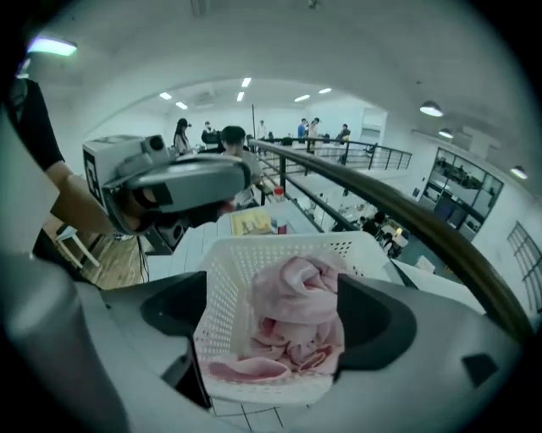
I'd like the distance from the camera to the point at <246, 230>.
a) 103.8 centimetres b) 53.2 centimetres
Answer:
b
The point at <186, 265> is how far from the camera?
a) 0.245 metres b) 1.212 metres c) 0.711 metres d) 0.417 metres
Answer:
d
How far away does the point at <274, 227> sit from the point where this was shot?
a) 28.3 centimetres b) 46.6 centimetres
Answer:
b
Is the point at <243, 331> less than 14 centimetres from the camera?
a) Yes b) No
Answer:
b
